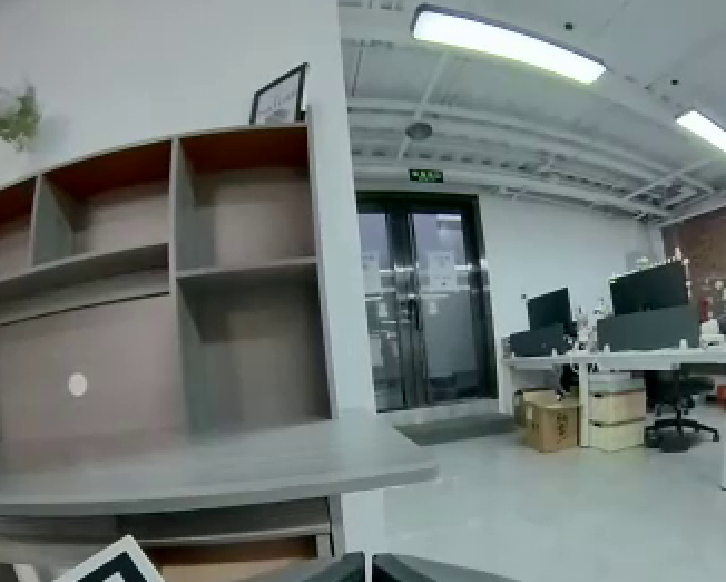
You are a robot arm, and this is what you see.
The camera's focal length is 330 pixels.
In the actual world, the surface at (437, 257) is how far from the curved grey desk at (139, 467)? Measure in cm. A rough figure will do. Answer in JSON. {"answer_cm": 379}
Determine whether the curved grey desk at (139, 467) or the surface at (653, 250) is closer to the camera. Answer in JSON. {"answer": "curved grey desk at (139, 467)"}
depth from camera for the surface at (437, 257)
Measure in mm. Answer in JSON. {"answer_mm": 3869}
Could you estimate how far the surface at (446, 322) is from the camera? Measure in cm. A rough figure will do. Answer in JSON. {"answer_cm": 374}
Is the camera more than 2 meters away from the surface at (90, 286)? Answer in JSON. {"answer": false}
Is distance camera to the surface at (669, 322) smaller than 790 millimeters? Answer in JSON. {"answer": false}
